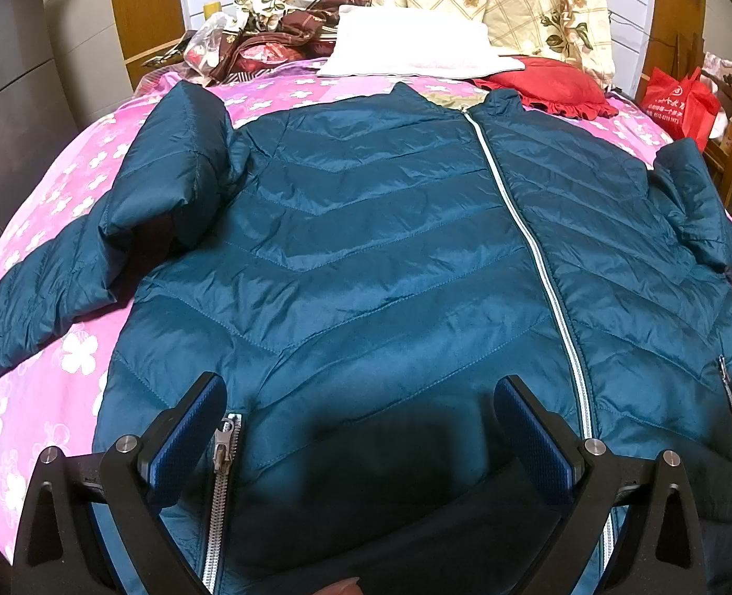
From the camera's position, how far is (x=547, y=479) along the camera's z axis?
0.219ft

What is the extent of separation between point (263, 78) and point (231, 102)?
22.5cm

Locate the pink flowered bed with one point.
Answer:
(51,367)

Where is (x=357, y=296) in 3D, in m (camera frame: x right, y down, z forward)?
(-0.004, -0.001, 0.167)

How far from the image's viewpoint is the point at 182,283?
6.73 inches

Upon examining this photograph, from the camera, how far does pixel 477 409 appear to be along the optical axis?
12.7 cm

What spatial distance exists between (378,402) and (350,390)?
0.043 feet

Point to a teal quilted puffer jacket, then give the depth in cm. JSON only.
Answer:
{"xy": [364, 242], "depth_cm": 19.9}

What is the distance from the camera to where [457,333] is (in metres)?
0.150

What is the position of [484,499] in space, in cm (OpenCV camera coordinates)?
(4.7, 8.1, 10.4)

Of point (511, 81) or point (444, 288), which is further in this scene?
point (511, 81)

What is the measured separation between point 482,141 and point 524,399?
29.7 cm

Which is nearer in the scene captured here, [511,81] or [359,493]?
[359,493]

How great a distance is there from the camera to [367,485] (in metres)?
0.111

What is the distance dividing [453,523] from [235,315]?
145 mm

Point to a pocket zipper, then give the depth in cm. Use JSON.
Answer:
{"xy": [221, 451], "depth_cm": 11.9}

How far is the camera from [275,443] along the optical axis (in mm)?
123

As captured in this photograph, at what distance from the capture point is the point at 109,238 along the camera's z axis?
148mm

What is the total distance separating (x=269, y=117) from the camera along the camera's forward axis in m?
0.320

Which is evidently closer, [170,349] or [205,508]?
[205,508]
